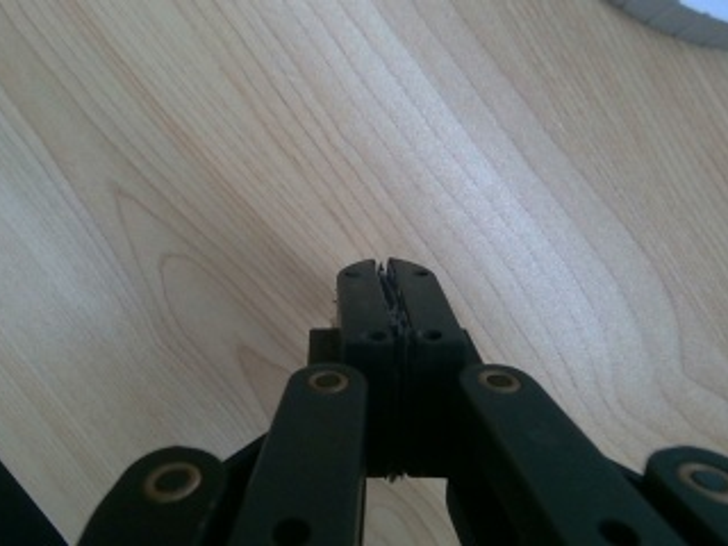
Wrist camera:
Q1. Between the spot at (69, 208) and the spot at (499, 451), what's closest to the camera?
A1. It looks like the spot at (499, 451) is nearer.

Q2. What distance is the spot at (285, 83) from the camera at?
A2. The spot at (285, 83) sits about 6.7 in away.

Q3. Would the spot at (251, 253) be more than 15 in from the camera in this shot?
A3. no

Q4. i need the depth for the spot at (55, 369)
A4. Its depth is about 7.0 in.

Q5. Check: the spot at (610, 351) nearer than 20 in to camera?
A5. yes

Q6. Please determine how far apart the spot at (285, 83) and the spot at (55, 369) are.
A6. Around 5.3 in, point to point.

